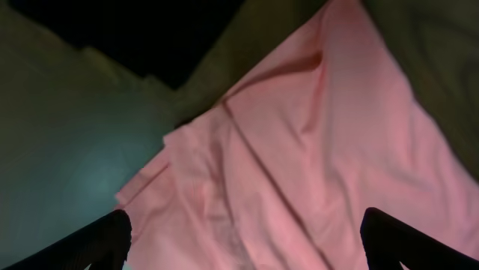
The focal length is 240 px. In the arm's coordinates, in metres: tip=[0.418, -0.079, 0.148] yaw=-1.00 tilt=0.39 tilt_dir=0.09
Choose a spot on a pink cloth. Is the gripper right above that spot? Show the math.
Pink cloth: pixel (316, 145)
Where the gripper would land: (213, 155)
Gap right in the image ≈ 0.113 m
Gap up in the image ≈ 0.005 m
Image right, in the arm's axes = (cos(yaw), sin(yaw)) = (cos(-1.00), sin(-1.00)) = (0.540, -0.841)
Image up, in the arm's axes = (-sin(yaw), cos(yaw)) = (0.841, 0.540)
Move = gap right × image right + gap up × image up = 0.113 × (0.540, -0.841) + 0.005 × (0.841, 0.540) = (0.065, -0.092) m
New position = tip + move = (0.418, -0.079) + (0.065, -0.092) = (0.483, -0.171) m
Distance to move = √(0.065² + (-0.092)²) = 0.113 m
Lined up (within 0.02 m)? 0.113 ≥ 0.02, so no
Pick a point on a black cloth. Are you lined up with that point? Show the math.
Black cloth: pixel (157, 34)
Where the gripper would land: (213, 155)
Gap right in the image ≈ -0.051 m
Gap up in the image ≈ 0.110 m
Image right, in the arm's axes = (cos(yaw), sin(yaw)) = (cos(-1.00), sin(-1.00)) = (0.540, -0.841)
Image up, in the arm's axes = (-sin(yaw), cos(yaw)) = (0.841, 0.540)
Move = gap right × image right + gap up × image up = -0.051 × (0.540, -0.841) + 0.110 × (0.841, 0.540) = (0.065, 0.102) m
New position = tip + move = (0.418, -0.079) + (0.065, 0.102) = (0.483, 0.023) m
Distance to move = √(0.065² + 0.102²) = 0.121 m
Lined up (within 0.02 m)? 0.121 ≥ 0.02, so no
